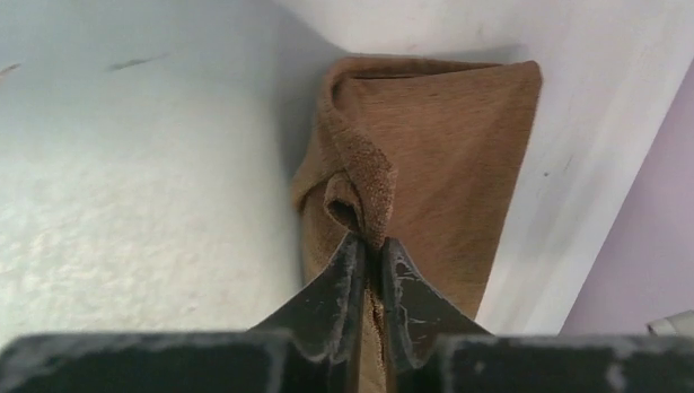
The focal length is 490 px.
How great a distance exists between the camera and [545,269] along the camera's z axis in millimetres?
535

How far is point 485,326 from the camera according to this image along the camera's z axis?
47.1 cm

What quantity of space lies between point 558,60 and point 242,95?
0.846 ft

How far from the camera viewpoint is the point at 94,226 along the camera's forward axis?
0.154 metres

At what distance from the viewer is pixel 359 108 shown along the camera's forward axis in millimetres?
203

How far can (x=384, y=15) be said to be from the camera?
0.656 ft

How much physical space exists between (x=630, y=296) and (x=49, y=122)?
31.61 inches

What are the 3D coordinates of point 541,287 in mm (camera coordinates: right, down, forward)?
(228, 107, 555)

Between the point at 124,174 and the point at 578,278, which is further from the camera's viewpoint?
the point at 578,278

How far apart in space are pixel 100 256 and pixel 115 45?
6.7cm

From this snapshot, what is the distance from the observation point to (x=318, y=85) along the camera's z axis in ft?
0.625

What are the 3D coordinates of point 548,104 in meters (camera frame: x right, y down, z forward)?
(0.152, -0.069, 0.354)

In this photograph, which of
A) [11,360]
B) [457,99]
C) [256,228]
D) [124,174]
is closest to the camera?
[11,360]

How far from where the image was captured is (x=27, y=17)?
0.120 metres

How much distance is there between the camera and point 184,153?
0.164 meters

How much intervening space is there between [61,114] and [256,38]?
0.207 ft

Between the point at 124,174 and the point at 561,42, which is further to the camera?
the point at 561,42

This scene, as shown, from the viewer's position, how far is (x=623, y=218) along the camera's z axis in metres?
0.728

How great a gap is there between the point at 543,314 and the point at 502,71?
0.451 metres

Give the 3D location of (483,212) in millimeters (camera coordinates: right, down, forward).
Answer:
(91, 11, 315)

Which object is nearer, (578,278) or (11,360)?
(11,360)

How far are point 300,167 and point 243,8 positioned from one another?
6.7 centimetres

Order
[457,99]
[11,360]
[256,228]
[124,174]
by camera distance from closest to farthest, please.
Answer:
[11,360] → [124,174] → [256,228] → [457,99]
